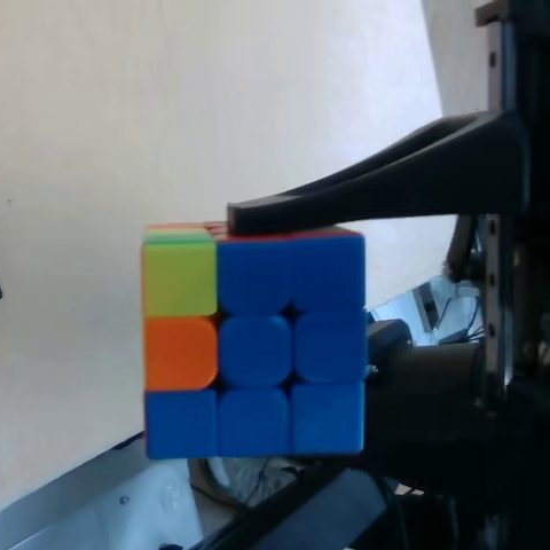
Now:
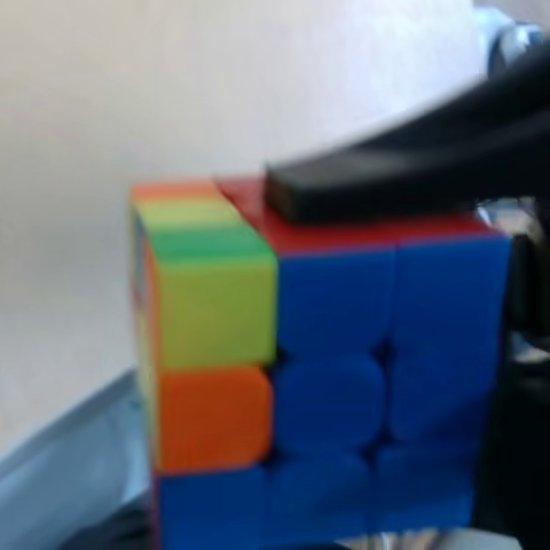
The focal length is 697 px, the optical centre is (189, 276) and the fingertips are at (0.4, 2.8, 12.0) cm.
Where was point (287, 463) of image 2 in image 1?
[230, 391]
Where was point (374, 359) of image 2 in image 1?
[283, 317]
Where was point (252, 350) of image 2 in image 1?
[202, 305]
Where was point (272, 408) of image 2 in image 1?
[217, 348]
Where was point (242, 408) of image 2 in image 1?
[199, 347]
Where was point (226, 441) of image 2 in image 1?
[186, 373]
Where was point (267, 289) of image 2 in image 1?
[209, 263]
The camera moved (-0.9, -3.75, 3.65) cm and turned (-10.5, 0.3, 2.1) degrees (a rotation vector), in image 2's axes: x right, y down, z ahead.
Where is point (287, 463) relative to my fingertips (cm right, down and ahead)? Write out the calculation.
Match in image 1: (230, 391)
Lens distortion: small
Corrected for the turn = (230, 391) rotated by (10.5, -0.3, -2.1) degrees = (228, 261)
Parallax in y = 261 - 463 = -202 px
Pixels from centre = 261 - 276 = -15 px
Depth = (focal length · move down - pixels from centre · move ahead) / parallax = (697 · (-3.75) - (-15) · 3.65) / (-202) = (-2613.75 - (-54.75)) / (-202) = -2559 / (-202) = 12.7 cm
Right of the camera = (x - centre x) · depth / focal length = (287 - 189) · 12.7 / 697 = 1.8 cm
Down from the camera = (y - centre y) · depth / focal length = (463 - 276) · 12.7 / 697 = 3.4 cm
Offset = (right, down, depth) - fingertips = (1.8, 3.4, 12.7) - (0.4, 2.8, 12.0) = (1.4, 0.6, 0.7) cm
Would the fingertips close on that exact spot? yes
